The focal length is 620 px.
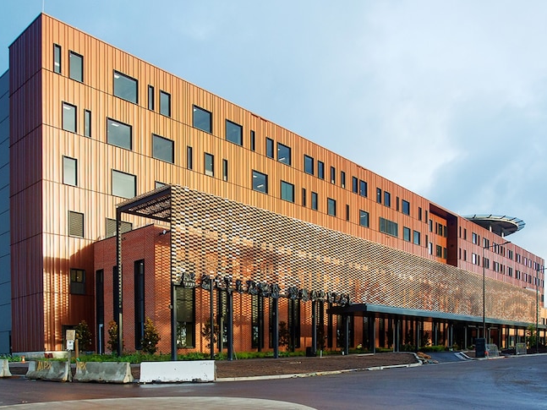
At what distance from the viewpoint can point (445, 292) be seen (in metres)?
71.6

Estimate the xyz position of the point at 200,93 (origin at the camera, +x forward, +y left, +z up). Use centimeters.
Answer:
(5210, 605, 932)

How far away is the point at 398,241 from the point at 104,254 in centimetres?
4307

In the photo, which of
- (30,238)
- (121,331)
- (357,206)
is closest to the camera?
(121,331)

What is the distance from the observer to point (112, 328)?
3953cm

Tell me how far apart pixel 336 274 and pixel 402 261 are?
14.2m

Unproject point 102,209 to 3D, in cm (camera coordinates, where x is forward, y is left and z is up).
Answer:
(4480, 1213, -30)

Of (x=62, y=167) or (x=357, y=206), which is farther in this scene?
(x=357, y=206)

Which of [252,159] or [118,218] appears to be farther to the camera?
[252,159]

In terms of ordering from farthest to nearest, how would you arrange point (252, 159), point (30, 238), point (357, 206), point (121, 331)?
1. point (357, 206)
2. point (252, 159)
3. point (30, 238)
4. point (121, 331)

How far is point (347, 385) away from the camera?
22044mm

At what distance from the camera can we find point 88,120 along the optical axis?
44257 millimetres

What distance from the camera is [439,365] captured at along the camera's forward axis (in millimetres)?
41409

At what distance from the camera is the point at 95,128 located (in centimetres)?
4452

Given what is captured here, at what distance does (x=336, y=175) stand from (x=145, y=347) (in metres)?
34.4

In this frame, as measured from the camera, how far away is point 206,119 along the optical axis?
52.2 m

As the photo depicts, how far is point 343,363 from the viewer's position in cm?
3779

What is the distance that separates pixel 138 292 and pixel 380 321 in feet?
102

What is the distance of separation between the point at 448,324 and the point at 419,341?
5.13m

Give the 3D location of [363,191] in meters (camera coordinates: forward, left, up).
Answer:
(70.54, -10.29, 1.55)

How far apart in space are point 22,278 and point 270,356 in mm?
18192

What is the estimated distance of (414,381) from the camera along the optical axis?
24.1m

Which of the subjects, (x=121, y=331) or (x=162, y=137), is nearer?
(x=121, y=331)
